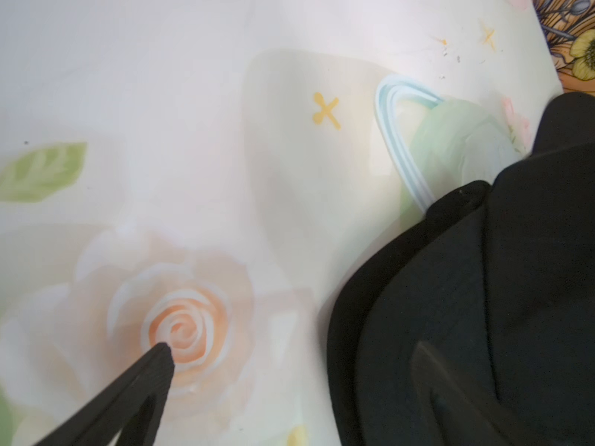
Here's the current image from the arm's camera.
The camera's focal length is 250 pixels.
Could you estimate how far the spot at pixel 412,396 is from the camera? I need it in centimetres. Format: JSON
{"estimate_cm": 13.4}
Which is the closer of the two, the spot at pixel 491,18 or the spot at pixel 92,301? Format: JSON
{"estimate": "spot at pixel 92,301"}
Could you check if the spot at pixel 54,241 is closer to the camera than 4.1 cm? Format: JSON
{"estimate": false}
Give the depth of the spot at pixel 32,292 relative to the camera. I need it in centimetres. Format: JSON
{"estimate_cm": 9.0}
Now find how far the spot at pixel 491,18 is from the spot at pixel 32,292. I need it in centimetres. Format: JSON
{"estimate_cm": 39.5}
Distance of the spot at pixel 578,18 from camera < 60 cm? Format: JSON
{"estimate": true}
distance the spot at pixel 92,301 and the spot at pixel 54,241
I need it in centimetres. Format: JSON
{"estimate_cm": 2.5}
